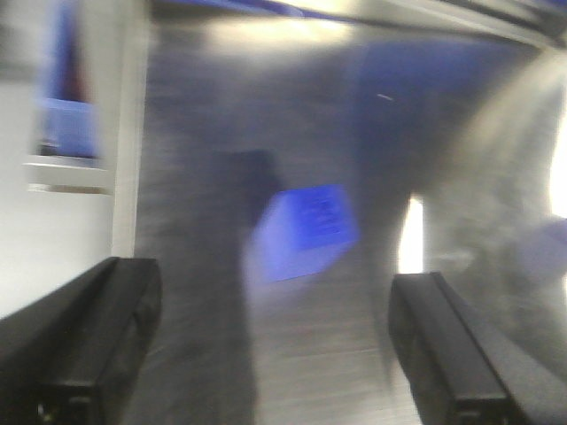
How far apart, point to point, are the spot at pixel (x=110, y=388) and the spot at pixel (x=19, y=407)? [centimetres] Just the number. 1.7
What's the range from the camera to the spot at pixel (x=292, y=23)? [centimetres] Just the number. 48.6
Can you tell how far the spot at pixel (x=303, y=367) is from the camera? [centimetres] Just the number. 30.9
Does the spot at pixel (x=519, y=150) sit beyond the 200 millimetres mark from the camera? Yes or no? yes
